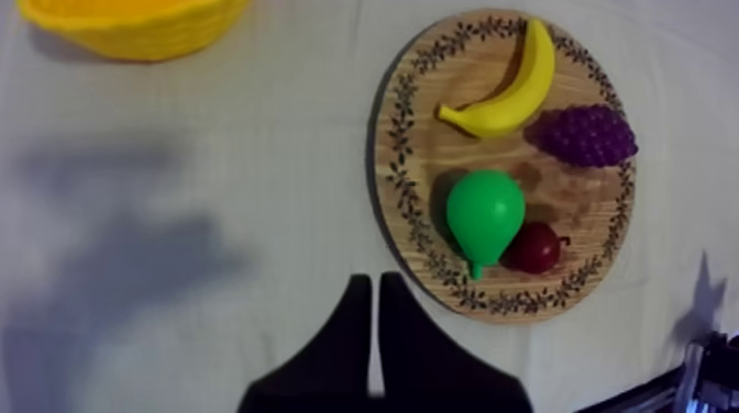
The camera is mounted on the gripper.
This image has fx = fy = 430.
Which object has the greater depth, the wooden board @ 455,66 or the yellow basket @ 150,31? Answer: The wooden board
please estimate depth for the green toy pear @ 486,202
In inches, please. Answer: 13 inches
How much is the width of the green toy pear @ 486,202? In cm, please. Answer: 7 centimeters
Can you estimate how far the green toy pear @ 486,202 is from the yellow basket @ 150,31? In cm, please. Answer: 28 centimeters
